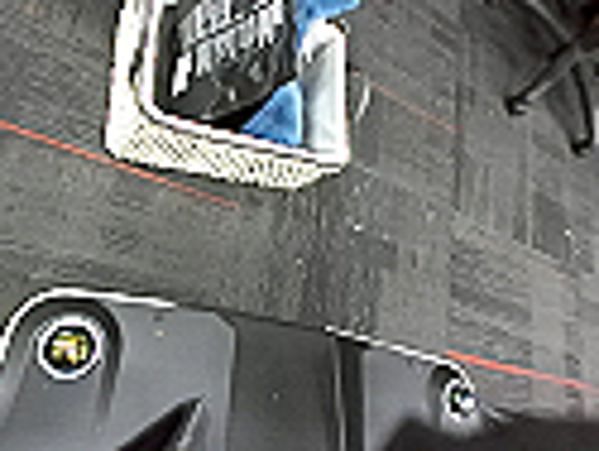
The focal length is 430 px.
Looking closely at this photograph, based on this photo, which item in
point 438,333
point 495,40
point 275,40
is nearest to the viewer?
point 275,40

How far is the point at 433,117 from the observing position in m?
1.260

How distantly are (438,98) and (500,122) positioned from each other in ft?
1.008

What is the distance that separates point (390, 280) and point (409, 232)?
0.146 metres

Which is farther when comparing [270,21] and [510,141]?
[510,141]

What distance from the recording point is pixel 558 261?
1.500 metres

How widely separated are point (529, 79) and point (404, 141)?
0.795 meters

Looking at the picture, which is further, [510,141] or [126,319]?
[510,141]

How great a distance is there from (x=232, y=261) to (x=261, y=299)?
0.094 metres

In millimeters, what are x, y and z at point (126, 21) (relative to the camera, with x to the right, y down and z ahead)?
(-286, -337, 695)

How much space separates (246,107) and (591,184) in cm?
167.7

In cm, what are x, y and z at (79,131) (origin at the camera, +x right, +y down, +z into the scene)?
(-36.3, -15.4, 68.2)

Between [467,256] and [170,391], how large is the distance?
1001 mm

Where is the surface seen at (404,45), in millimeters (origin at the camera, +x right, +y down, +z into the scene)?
(294, -506, 1252)

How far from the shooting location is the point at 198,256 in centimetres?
76.3

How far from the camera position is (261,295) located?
0.821 metres

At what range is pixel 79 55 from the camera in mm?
707

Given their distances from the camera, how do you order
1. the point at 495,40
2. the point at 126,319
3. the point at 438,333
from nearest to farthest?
the point at 126,319 → the point at 438,333 → the point at 495,40

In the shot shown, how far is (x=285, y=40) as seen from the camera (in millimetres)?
545

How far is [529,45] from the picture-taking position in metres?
1.702

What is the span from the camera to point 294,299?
86.4 centimetres

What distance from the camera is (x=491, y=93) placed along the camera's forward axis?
147.0cm

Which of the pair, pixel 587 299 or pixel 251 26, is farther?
pixel 587 299
